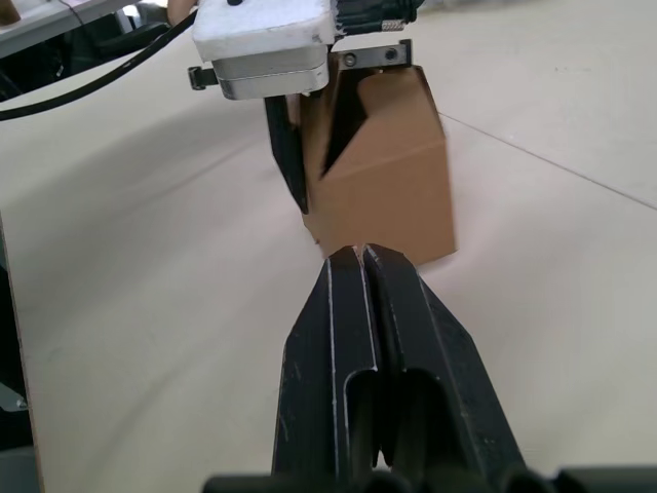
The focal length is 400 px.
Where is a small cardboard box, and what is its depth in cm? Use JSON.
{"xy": [373, 136], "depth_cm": 16.6}
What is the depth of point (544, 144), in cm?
27.9
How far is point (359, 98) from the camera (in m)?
0.167
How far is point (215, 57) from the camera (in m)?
0.135
